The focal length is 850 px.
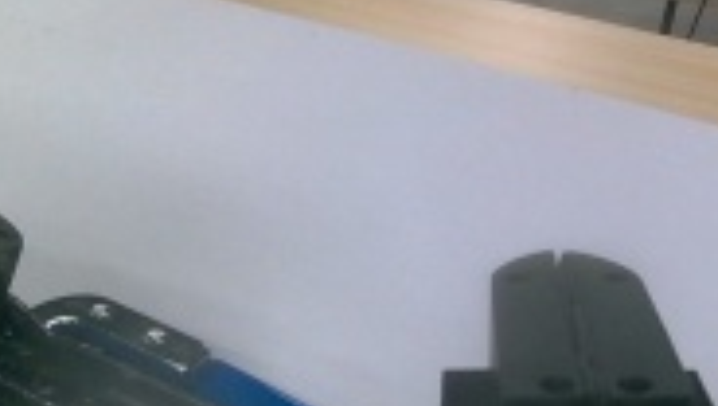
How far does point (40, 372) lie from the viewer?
17.4 cm

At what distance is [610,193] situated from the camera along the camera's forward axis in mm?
249

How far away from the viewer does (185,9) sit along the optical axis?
1.240 feet

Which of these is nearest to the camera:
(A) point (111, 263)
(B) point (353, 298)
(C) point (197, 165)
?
(B) point (353, 298)

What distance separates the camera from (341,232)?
247 mm

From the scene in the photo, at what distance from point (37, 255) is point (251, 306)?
0.068 meters

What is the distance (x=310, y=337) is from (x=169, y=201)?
0.077 meters

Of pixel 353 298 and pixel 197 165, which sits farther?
pixel 197 165

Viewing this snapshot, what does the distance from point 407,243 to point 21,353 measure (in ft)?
0.337

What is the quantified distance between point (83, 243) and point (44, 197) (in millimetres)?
31

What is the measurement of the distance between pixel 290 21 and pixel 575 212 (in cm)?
16.8

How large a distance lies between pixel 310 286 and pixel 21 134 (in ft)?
0.440

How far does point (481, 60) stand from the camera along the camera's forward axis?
37.2cm

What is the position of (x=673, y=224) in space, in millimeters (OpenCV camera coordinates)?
(90, 6, 234)

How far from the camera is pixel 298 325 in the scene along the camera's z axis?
0.712ft

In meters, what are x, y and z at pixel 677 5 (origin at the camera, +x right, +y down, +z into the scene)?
(0.515, -0.319, 1.337)

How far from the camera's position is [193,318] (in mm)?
224

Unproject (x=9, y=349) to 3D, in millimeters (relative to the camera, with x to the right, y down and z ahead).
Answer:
(-69, 30, 180)

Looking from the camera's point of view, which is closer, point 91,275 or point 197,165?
point 91,275

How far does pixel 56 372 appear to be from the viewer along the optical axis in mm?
173

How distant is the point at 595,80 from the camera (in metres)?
0.351

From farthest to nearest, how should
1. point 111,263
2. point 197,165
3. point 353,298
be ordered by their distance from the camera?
point 197,165, point 111,263, point 353,298
